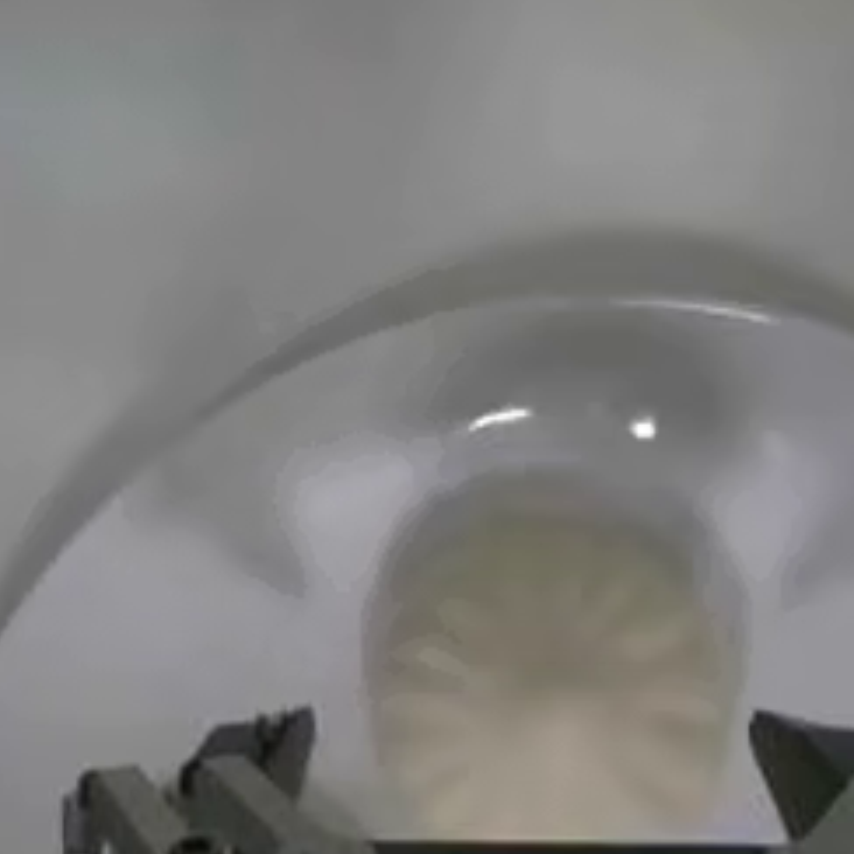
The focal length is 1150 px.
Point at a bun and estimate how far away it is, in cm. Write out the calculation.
Location: (558, 663)
Edges: (372, 675), (736, 675)
Size in pixels = 736 - 372 = 364 px
Physical size ~ 8.6 cm
Distance = focal length * physical size / size in pixels = 1150 * 8.6 / 364 = 27.2 cm
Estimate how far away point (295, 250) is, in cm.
29.0
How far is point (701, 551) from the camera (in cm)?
27.2
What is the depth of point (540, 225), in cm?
29.1
